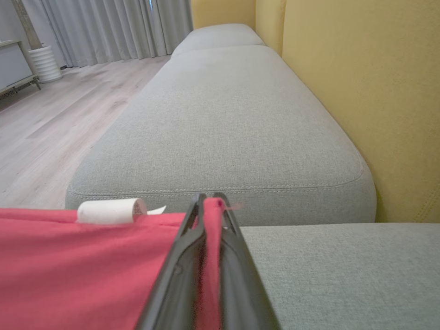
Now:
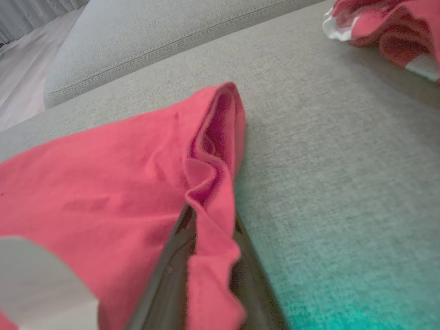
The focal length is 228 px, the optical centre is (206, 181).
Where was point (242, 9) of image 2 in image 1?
[281, 182]
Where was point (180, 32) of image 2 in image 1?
[215, 184]
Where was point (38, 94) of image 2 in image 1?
[76, 129]
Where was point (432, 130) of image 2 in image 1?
out of view
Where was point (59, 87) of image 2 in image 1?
[84, 192]
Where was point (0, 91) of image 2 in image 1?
[45, 111]
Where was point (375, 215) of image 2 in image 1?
out of view
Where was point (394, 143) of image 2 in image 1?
out of view
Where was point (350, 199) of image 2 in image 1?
out of view
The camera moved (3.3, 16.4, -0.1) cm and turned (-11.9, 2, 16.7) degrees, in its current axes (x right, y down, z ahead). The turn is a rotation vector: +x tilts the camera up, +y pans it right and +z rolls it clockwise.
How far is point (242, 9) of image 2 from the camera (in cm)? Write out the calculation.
Match in image 1: (281, 182)
Lens distortion: small
Without the rotation = (281, 182) rotated by (11.9, -2, -16.7) degrees = (265, 114)
Shift in y = 114 − 9 = 105 px
Pixels from centre = 114 − 181 = -67 px
Depth = (focal length × move down − pixels from centre × move ahead) / shift = (228 × 16.4 − (-67) × (-0.1)) / 105 = (3739.2 − 6.7) / 105 = 3732.5 / 105 = 35.5 cm
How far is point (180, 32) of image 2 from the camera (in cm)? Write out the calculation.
Match in image 1: (215, 184)
Lens distortion: small
Without the rotation = (215, 184) rotated by (11.9, -2, -16.7) degrees = (201, 135)
Shift in y = 135 − 32 = 103 px
Pixels from centre = 135 − 181 = -46 px
Depth = (focal length × move down − pixels from centre × move ahead) / shift = (228 × 16.4 − (-46) × (-0.1)) / 103 = (3739.2 − 4.6) / 103 = 3734.6 / 103 = 36.3 cm
